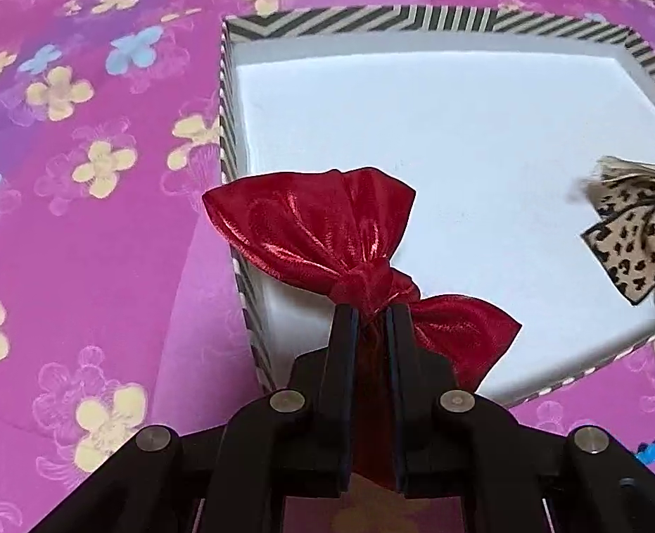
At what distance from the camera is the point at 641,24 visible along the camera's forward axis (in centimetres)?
33.7

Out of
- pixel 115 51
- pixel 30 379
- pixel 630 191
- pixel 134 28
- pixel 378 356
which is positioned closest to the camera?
pixel 378 356

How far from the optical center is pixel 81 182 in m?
0.20

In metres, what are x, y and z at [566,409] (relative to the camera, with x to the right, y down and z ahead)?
(0.098, 0.064, 0.157)

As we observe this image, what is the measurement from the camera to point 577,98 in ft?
0.81

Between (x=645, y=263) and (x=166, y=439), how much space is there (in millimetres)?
219

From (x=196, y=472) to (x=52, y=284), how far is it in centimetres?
14.7

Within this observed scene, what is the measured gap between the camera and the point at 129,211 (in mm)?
193

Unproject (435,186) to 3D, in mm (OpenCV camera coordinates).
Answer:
(53, -39, 205)

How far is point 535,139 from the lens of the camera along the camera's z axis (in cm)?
22.6

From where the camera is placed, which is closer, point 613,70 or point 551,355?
point 551,355

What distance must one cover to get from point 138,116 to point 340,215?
0.16 meters

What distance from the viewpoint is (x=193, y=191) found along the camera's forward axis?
0.20 meters

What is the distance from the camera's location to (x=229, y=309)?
0.17 meters

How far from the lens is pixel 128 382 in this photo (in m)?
0.16

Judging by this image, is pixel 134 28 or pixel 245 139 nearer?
pixel 245 139

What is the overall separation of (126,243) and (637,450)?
25.0cm

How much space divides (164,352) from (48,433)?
0.216ft

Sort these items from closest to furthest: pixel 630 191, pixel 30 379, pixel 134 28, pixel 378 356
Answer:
pixel 378 356 → pixel 30 379 → pixel 630 191 → pixel 134 28

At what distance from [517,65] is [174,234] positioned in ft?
0.81

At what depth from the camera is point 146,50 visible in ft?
0.77

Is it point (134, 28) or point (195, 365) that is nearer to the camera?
point (195, 365)

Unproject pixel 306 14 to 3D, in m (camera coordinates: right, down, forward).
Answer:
(-0.015, -0.144, 0.220)
